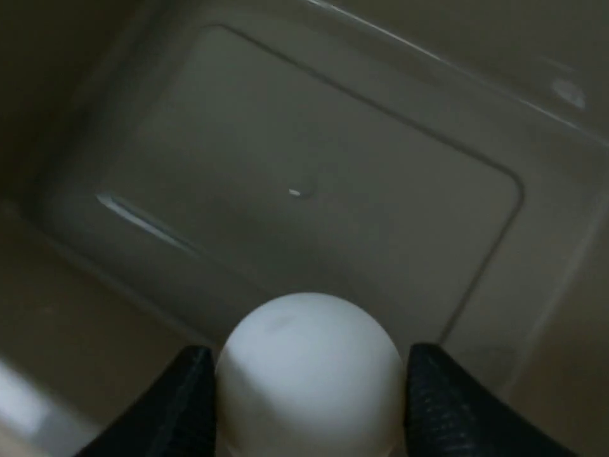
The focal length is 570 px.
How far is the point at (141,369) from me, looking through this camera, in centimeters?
The distance between the camera and the point at (141,369) comes out to 20.3 cm.
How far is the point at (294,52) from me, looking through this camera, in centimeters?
The distance between the camera and the point at (294,52) comes out to 27.9 cm.
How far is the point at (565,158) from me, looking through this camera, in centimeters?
The distance between the camera and the point at (565,158) comes out to 25.6 cm.
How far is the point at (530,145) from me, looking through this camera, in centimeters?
The distance between the camera and the point at (530,145) comes out to 25.9 cm.
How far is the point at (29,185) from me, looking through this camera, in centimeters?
The distance between the camera and the point at (29,185) comes out to 27.4 cm.
